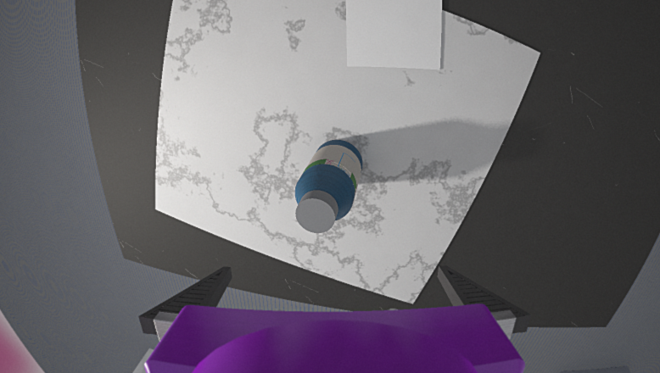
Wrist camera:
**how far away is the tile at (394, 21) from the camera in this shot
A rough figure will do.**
around 28 centimetres

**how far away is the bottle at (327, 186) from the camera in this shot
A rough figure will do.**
around 27 centimetres

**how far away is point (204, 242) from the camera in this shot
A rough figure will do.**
around 44 centimetres

